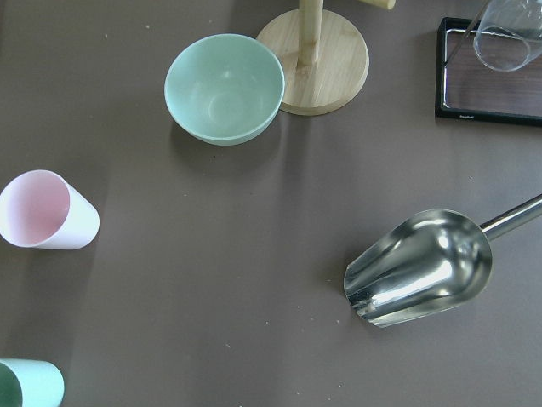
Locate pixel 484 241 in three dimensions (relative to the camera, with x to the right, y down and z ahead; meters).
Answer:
(0.210, 0.037, 0.386)

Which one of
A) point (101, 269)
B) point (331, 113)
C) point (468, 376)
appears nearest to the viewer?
point (468, 376)

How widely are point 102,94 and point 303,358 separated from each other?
0.405 meters

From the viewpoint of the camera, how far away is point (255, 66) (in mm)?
467

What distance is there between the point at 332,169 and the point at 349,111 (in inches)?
3.16

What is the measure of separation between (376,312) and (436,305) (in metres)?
0.059

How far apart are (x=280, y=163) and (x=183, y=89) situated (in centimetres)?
14.3

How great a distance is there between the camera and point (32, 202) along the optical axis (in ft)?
1.380

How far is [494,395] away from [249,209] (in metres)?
0.317

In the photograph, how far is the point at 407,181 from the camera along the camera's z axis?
0.456 meters

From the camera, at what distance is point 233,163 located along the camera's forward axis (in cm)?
47.3

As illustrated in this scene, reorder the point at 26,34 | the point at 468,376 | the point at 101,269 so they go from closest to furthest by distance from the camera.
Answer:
the point at 468,376, the point at 101,269, the point at 26,34

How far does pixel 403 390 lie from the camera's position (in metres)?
0.398

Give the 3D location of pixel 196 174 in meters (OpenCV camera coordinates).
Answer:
(-0.090, -0.034, 0.471)

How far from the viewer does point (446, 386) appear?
0.397 meters

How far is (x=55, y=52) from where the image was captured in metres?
0.528

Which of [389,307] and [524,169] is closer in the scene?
[389,307]

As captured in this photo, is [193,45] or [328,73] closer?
[193,45]

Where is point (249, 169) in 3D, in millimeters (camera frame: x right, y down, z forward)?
(-25, -41, 470)

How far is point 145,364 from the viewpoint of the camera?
41.6 cm

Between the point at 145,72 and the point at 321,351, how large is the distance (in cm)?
40.3

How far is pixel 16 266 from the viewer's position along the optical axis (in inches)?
17.76
